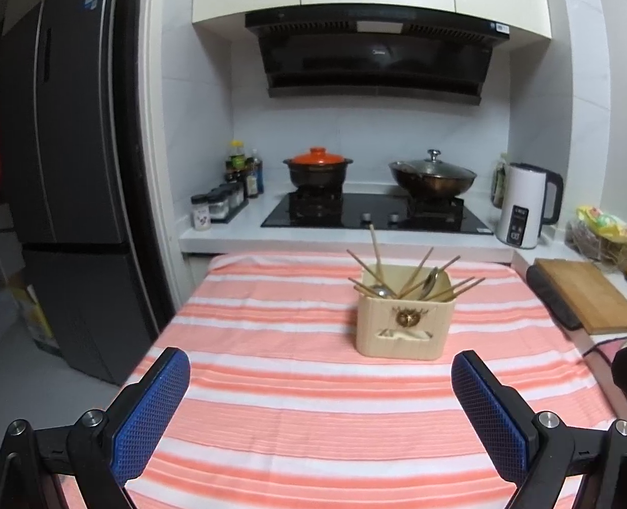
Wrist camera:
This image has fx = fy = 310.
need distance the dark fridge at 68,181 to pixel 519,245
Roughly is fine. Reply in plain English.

The distance is about 1500 mm.

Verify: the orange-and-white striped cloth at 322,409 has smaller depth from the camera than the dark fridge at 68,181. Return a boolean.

True

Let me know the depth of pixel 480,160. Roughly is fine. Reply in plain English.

Pixel 480,160 sits about 1240 mm away.

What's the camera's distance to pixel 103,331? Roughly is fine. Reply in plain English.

Approximately 1098 mm.

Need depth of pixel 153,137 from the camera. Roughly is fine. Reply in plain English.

Around 746 mm.

